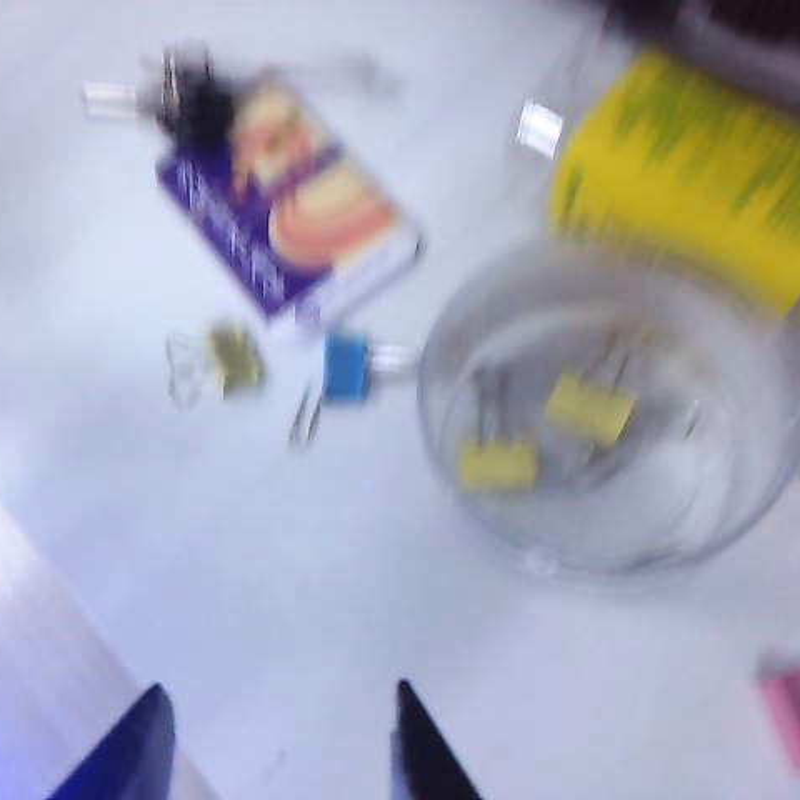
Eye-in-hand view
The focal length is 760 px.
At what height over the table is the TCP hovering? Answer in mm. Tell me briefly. The tips are 161 millimetres up.
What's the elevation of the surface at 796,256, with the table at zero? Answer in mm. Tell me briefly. It's 55 millimetres up.
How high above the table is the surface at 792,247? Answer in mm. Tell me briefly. Its height is 55 millimetres.
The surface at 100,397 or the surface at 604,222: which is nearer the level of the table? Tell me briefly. It's the surface at 100,397.
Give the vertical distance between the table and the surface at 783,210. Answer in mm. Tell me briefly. It's 57 millimetres up.
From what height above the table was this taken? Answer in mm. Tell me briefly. The camera is at 260 millimetres.
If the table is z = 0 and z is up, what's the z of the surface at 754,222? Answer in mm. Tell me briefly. It's 55 millimetres up.
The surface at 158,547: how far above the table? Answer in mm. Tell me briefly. It's 0 millimetres up.
